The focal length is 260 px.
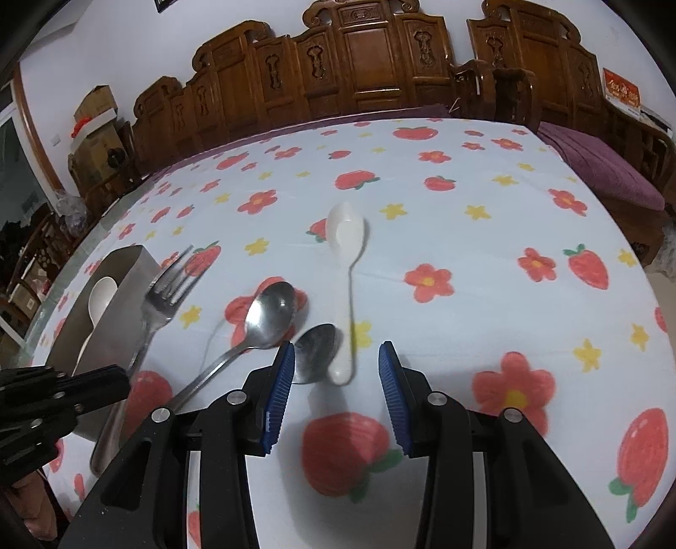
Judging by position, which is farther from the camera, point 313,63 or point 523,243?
point 313,63

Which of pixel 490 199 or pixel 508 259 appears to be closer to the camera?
pixel 508 259

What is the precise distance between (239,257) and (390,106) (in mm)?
1040

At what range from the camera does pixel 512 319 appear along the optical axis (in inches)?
5.52

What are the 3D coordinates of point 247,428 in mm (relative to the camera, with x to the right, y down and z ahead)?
(-27, 44, 68)

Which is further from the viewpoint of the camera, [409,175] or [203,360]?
[409,175]

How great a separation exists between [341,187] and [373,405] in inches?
9.47

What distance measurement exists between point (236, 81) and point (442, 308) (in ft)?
4.819

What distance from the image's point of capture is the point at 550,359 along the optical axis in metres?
0.115

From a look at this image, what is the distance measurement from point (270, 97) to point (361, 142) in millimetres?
989

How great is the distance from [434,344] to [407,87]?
1.131 metres

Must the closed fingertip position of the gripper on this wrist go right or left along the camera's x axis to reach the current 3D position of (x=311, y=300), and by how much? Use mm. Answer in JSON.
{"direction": "left", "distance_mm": 19}

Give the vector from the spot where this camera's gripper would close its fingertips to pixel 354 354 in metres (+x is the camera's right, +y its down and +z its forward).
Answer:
(0.010, 0.006, 0.024)

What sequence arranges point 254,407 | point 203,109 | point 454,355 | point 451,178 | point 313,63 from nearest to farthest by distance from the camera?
point 254,407 < point 454,355 < point 451,178 < point 313,63 < point 203,109

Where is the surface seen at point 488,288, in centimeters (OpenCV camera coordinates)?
(10.6, 0.2, 16.0)

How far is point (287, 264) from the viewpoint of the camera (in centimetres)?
22.0

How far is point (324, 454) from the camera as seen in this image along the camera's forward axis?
117mm

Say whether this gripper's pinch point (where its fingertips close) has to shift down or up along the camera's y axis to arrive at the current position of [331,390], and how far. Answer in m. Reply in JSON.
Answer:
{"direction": "down", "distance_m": 0.024}

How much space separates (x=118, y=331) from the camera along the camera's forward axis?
17.1 cm

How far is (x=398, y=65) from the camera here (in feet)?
2.559

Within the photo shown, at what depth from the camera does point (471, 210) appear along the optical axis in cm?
21.6

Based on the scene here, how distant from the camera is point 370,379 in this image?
0.141 meters

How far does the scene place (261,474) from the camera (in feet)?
0.372

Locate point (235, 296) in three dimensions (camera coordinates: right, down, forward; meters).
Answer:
(-0.086, 0.010, 0.209)

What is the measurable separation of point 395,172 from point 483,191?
0.353 feet

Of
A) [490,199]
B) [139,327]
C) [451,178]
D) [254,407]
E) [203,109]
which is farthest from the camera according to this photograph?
[203,109]

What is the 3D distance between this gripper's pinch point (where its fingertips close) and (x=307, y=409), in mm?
40
